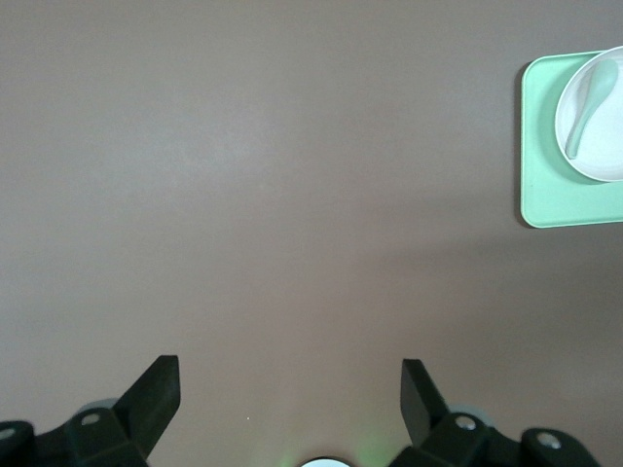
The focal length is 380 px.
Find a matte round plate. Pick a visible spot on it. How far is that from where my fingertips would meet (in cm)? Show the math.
Where the fingertips would meet: at (290, 380), depth ≈ 16.4 cm
Matte round plate: at (598, 161), depth ≈ 59.0 cm
Ahead = object depth − fingertip depth = 59.0 − 16.4 = 42.6 cm
Right of the fingertips ≈ 45.8 cm
Down from the fingertips ≈ -18.3 cm
Straight-line distance = √(ahead² + right² + down²) = √(42.6² + 45.8² + (-18.3)²) = 65.2 cm
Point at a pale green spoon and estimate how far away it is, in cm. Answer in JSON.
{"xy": [604, 77], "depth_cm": 55.8}
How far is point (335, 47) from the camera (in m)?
0.588
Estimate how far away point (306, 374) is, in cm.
68.2
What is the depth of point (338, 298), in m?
0.656
